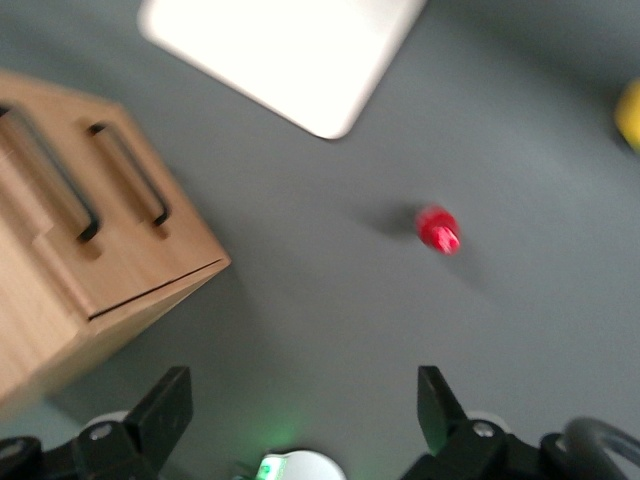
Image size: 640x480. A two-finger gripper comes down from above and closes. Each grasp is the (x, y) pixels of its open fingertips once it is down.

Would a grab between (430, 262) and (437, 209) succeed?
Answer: Yes

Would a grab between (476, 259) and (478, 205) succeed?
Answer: No

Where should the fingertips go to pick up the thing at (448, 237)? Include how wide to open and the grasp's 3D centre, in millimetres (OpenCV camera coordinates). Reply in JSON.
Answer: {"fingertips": [[415, 241], [468, 224]], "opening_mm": 70, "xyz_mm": [152, -10, 500]}

